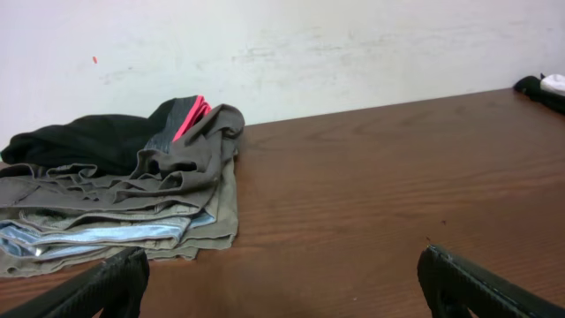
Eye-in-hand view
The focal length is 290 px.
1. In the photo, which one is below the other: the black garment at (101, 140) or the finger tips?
the finger tips
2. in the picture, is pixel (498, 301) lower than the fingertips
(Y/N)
Y
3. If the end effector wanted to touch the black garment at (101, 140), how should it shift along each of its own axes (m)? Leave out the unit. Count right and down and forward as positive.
(-0.26, 0.08, 0.30)
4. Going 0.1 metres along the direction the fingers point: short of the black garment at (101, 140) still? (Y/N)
Y
